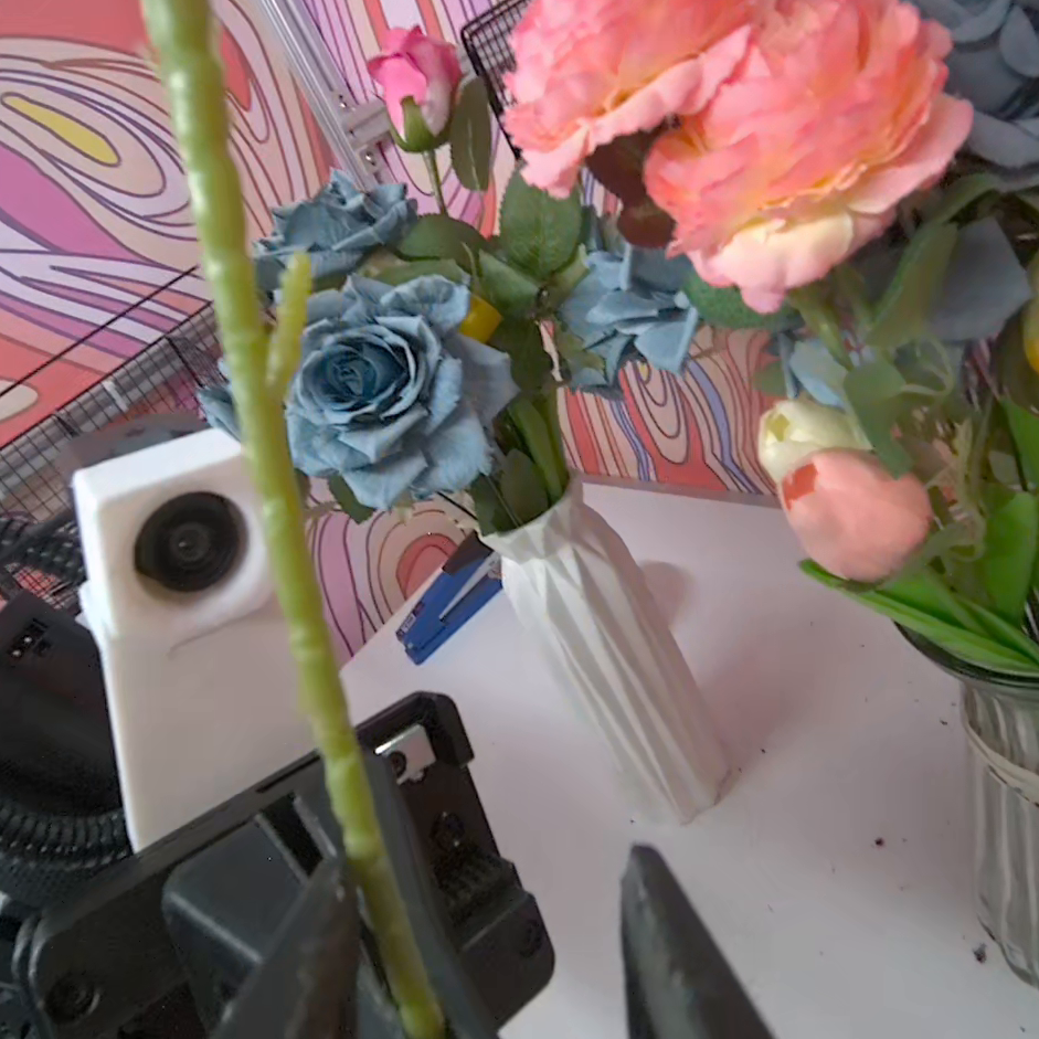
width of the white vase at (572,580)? Approximately 7.4 centimetres.
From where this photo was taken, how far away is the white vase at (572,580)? The white vase at (572,580) sits about 42.7 centimetres away.
